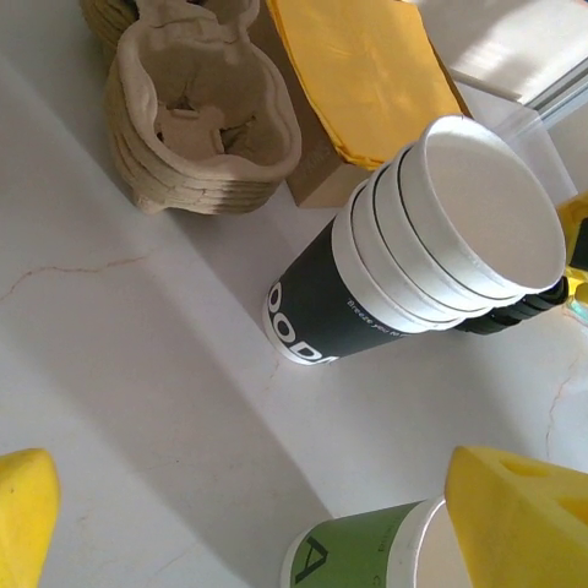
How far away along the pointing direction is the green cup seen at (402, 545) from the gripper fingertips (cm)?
5.5
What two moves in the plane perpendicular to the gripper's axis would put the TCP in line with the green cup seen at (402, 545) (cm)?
5.9 right, 9.5 down
